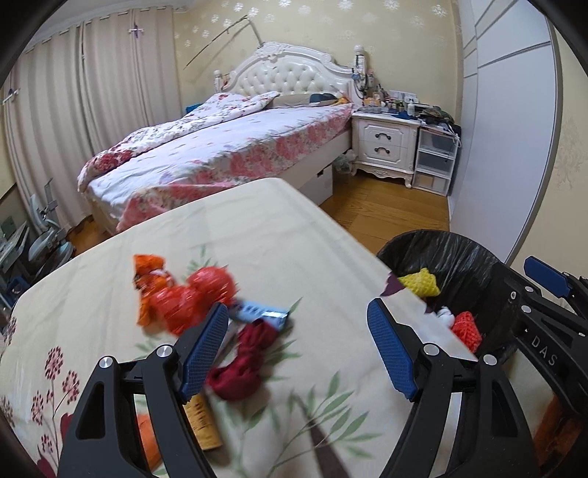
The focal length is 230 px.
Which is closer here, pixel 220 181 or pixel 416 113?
pixel 220 181

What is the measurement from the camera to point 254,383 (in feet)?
0.430

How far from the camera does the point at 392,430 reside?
4.15 inches

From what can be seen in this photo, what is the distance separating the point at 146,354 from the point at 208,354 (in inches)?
5.61

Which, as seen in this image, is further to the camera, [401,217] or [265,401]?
[401,217]

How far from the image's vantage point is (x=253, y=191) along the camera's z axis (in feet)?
1.229

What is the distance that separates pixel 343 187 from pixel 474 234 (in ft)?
3.707

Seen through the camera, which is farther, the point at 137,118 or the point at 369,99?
the point at 137,118

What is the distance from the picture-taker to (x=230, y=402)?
13.2 cm

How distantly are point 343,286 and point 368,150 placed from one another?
5.662ft

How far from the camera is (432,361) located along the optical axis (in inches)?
2.46

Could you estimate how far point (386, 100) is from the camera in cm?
155.1

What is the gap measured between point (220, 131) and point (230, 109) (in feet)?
3.247

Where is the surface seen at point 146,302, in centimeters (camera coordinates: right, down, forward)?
(-14.5, 5.3, 17.7)

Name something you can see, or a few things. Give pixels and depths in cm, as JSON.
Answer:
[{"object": "bed", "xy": [228, 147], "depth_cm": 74.1}, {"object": "red-orange plastic bag", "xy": [176, 294], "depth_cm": 16.5}, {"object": "cloth-covered table", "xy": [257, 228], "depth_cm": 29.2}, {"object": "white nightstand", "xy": [384, 143], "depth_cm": 153.9}, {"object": "tan tube", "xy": [200, 419], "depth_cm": 10.5}, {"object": "dark red cloth scrap", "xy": [243, 360], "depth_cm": 14.1}]

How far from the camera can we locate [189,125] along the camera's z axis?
1.227 meters

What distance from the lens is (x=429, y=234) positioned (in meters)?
0.367

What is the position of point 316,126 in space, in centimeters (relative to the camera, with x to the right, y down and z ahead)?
(10.9, -68.6, 115.4)
